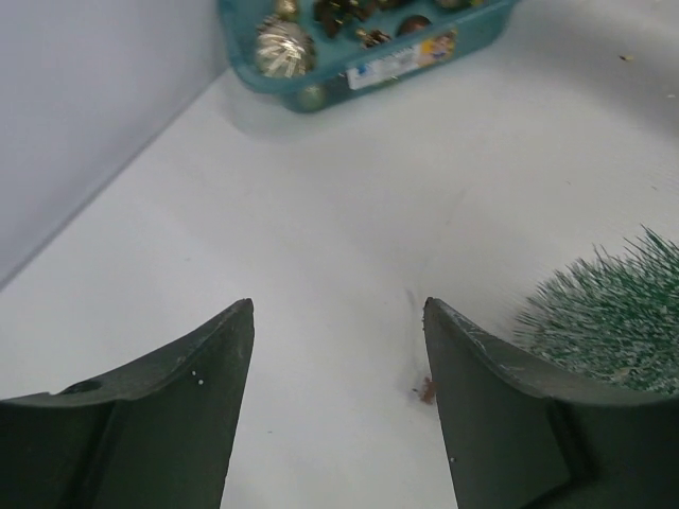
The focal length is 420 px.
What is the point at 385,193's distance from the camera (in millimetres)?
470

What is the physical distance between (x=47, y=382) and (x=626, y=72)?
751 mm

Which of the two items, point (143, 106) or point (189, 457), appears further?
point (143, 106)

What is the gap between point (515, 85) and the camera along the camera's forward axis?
48.1cm

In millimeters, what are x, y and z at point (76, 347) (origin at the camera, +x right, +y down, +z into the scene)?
(-318, 107, 490)

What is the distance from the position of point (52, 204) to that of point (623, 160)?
0.688 metres

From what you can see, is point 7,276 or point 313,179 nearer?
point 313,179

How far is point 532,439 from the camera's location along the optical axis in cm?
6.6

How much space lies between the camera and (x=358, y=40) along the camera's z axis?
551 mm

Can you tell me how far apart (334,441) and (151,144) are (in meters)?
0.462

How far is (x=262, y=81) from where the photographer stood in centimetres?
46.2

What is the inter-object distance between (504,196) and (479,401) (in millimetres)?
387

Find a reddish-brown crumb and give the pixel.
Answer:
(427, 389)

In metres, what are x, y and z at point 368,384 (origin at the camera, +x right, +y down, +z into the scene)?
(0.025, 0.123, 0.403)

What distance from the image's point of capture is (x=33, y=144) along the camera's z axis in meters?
0.487

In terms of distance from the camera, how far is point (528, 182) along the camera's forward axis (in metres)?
0.438

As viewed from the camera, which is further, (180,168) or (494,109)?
(180,168)

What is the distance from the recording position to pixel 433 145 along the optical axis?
0.477 m
